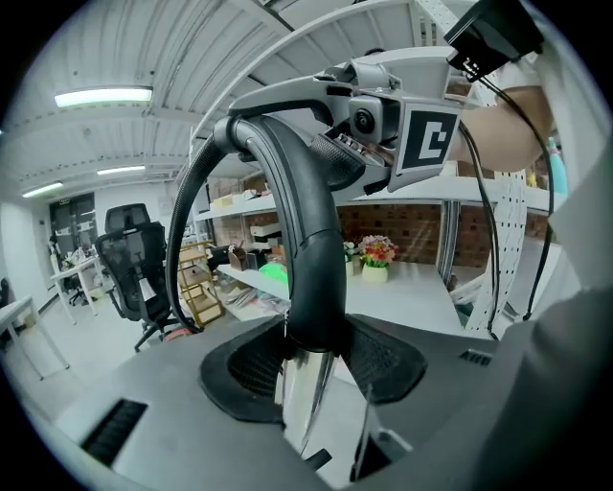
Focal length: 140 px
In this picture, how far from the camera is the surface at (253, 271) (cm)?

85.8 centimetres

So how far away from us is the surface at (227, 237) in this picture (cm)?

217.1 centimetres

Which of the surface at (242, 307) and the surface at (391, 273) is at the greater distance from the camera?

the surface at (242, 307)

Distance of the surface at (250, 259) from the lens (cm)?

86.7 centimetres

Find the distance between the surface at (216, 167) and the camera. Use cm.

103.8 centimetres

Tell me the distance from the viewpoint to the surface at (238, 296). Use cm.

121.1 centimetres

